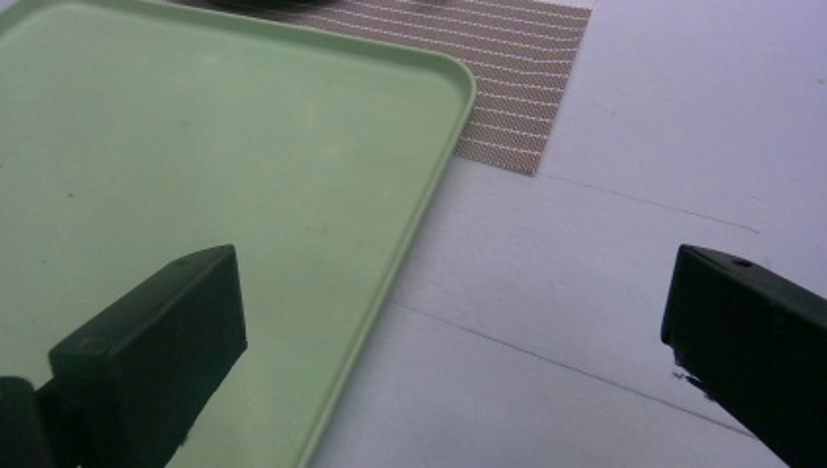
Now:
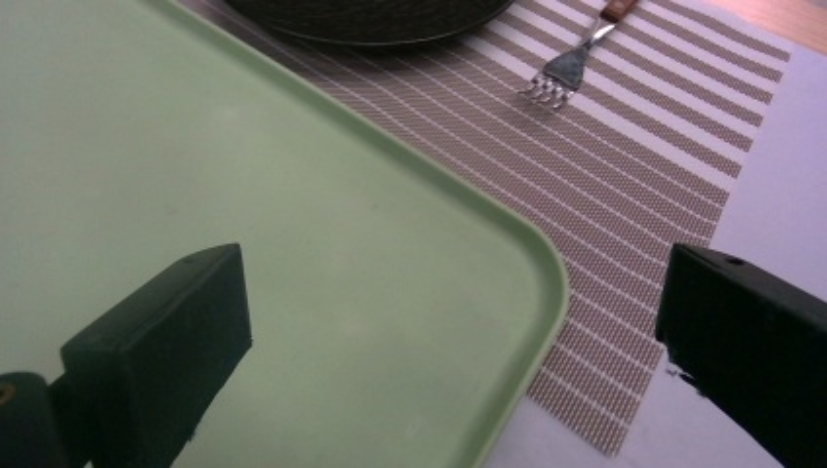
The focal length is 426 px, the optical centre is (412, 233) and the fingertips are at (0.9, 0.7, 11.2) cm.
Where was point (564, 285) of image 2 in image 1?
[472, 84]
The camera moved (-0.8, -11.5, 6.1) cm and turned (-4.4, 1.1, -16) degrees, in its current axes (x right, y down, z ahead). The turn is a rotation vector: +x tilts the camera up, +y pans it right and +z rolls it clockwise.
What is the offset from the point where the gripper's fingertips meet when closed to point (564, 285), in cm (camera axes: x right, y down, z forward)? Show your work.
In image 1: (472, 84)
Lens distortion: small
Without the rotation = (472, 84) rotated by (4.4, -1.1, 16) degrees = (510, 69)
Disparity in y = 69 - 285 = -216 px
Pixels from centre = 69 - 233 = -164 px
Depth = (focal length * move down - pixels from centre * move ahead) / disparity = (426 * (-11.5) - (-164) * 6.1) / (-216) = (-4899 - (-1000.4)) / (-216) = -3898.6 / (-216) = 18.0 cm
Right of the camera = (x - centre x) * depth / focal length = (564 - 412) * 18.0 / 426 = 6.4 cm
Down from the camera = (y - centre y) * depth / focal length = (285 - 233) * 18.0 / 426 = 2.2 cm
From the fingertips = (right, down, depth) - fingertips = (6.4, 2.2, 18.0) - (0.9, 0.7, 11.2) = (5.5, 1.5, 6.8) cm
Between the fingers? no
